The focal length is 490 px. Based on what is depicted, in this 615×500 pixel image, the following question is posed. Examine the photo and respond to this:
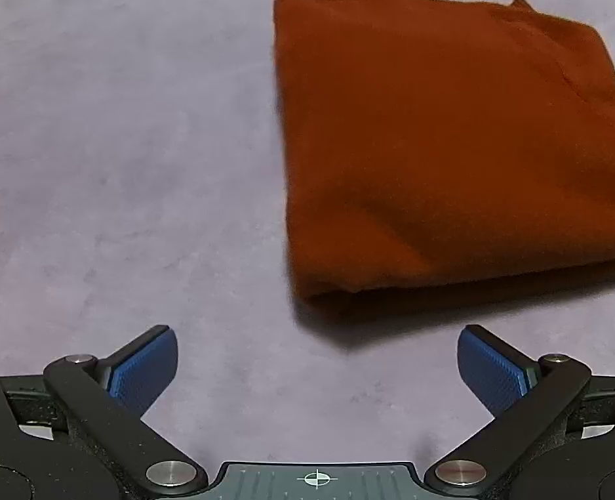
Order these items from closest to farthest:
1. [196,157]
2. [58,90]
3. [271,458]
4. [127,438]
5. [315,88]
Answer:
[127,438] → [271,458] → [315,88] → [196,157] → [58,90]

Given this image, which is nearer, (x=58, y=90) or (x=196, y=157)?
(x=196, y=157)

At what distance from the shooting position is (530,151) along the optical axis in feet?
0.719

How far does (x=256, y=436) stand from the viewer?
0.206 m

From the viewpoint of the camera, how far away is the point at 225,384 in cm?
22.0

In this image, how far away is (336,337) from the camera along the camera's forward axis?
228 mm

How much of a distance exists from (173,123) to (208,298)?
138 mm

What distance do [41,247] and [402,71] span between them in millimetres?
240

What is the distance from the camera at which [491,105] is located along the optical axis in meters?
0.236

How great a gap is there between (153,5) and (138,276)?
28.9 centimetres

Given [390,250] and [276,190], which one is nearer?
[390,250]

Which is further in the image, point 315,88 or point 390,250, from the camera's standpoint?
point 315,88

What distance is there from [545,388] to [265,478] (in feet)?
0.182

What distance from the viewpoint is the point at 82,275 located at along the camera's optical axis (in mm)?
260

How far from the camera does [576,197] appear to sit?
20.9 cm

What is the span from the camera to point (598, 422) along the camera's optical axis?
0.276ft

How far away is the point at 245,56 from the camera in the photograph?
350 millimetres

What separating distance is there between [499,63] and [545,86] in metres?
0.030

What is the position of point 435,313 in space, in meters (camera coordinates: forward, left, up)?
(0.229, -0.061, -0.031)

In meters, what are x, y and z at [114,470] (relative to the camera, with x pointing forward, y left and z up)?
(0.067, 0.030, -0.035)

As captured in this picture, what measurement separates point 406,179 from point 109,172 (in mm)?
194

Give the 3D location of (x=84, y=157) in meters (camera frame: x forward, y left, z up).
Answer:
(0.309, 0.154, 0.062)

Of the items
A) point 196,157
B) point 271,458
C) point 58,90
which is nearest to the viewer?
point 271,458
